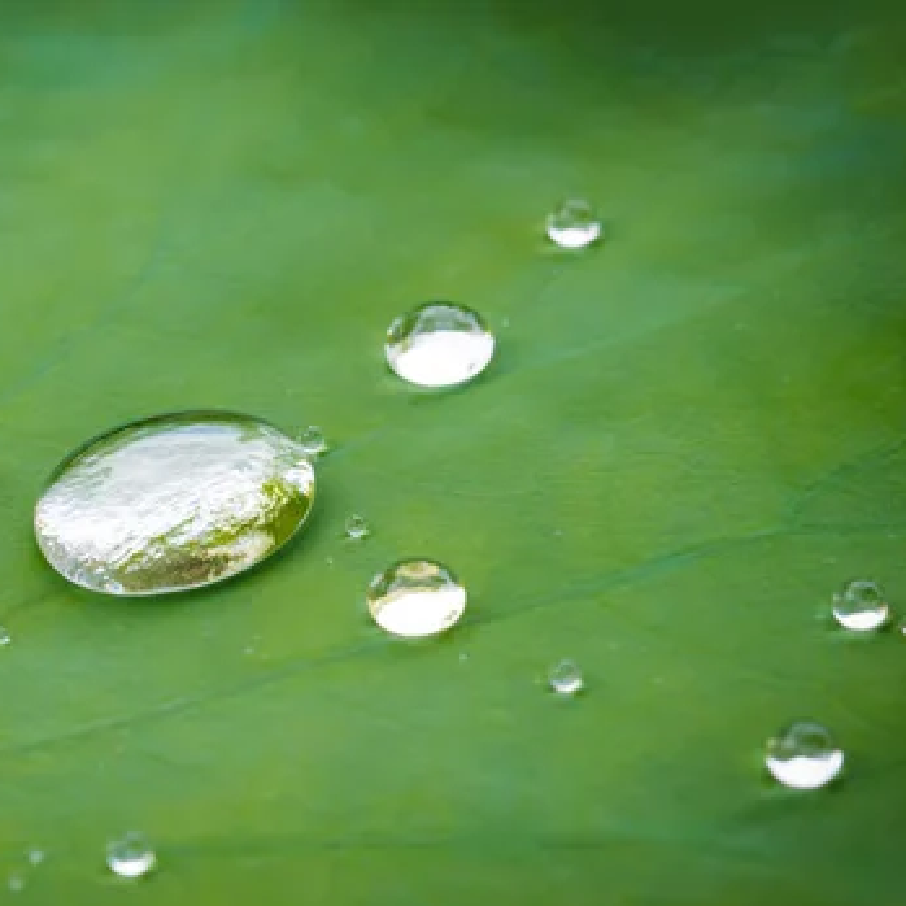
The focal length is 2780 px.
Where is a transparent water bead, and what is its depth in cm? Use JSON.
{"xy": [175, 502], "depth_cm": 18.8}
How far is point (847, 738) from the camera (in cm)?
17.1
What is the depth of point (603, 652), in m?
0.176
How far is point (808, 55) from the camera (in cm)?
22.0
